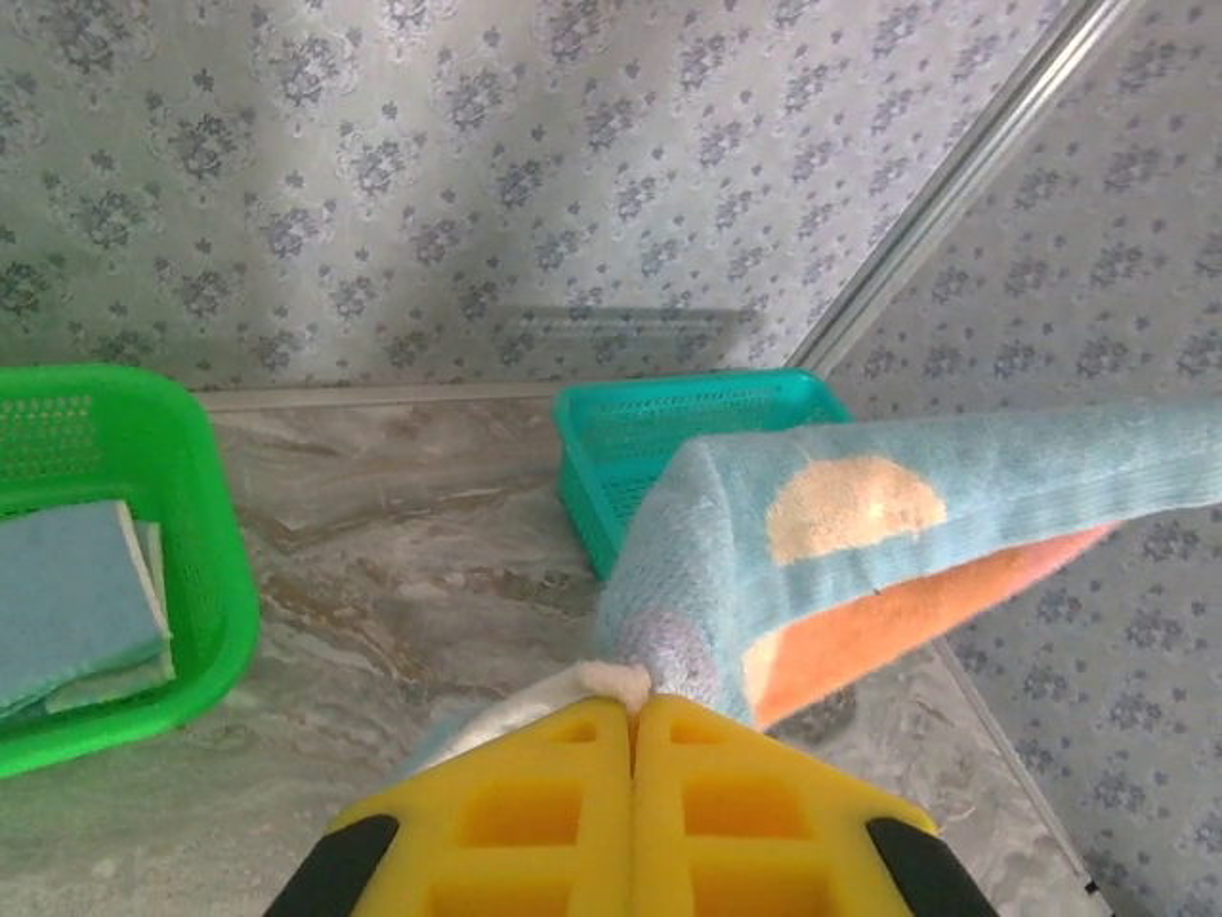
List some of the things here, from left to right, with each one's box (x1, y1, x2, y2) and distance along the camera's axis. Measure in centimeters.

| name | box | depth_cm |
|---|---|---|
| green plastic basket | [0, 365, 260, 778] | 52.6 |
| folded blue cloth | [0, 501, 170, 716] | 45.4 |
| teal plastic basket | [554, 369, 852, 579] | 74.1 |

